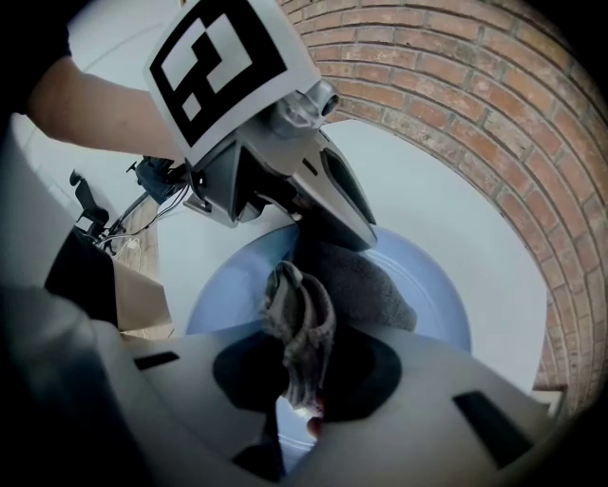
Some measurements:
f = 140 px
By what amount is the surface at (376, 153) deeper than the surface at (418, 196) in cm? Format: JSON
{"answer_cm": 6.3}
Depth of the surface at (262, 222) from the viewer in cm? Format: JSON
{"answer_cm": 18.2}
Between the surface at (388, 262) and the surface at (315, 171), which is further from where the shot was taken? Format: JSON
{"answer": "surface at (388, 262)"}
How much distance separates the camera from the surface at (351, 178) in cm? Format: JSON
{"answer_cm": 11.9}
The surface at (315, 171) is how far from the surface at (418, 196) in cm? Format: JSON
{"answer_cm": 22.9}
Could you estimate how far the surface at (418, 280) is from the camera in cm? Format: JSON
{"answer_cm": 11.9}
